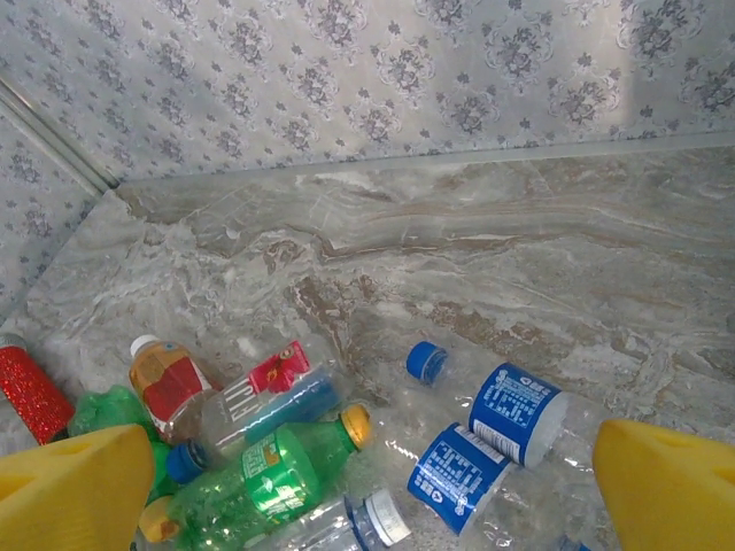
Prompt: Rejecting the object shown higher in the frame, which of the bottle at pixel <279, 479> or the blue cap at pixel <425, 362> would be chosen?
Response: The bottle.

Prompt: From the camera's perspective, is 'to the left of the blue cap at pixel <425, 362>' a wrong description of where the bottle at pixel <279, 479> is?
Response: No.

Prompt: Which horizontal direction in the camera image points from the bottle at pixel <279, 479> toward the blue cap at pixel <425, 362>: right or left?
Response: Right.

